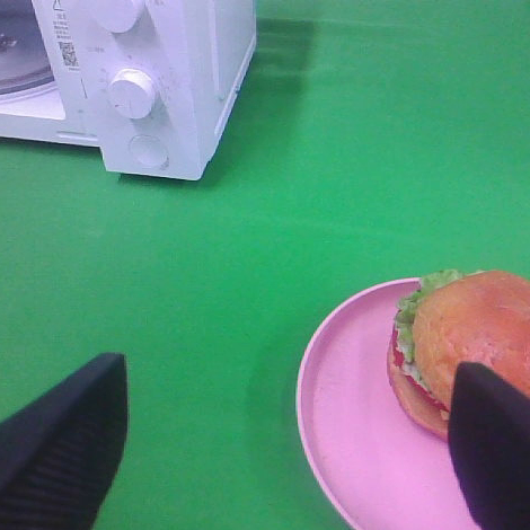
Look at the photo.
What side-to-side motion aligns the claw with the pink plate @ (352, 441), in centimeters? right: 4.0 cm
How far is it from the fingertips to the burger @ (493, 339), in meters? about 0.216 m
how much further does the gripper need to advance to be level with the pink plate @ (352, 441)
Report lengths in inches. about 7.5 in
